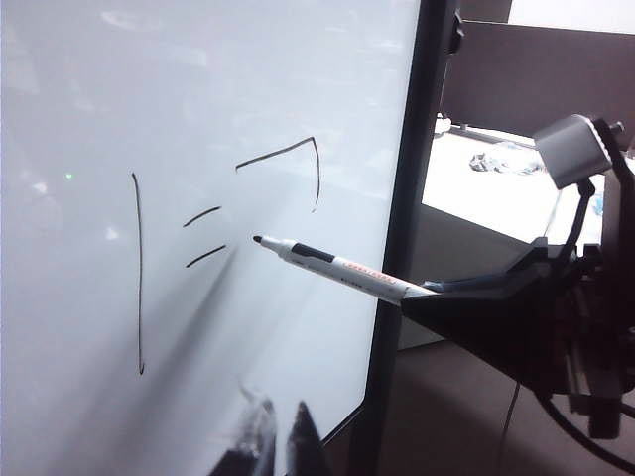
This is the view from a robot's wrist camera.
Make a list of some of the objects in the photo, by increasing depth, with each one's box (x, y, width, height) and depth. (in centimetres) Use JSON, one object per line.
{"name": "whiteboard", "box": [2, 0, 417, 476], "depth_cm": 23.2}
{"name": "clear plastic bag", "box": [469, 141, 76, 34], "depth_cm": 119.6}

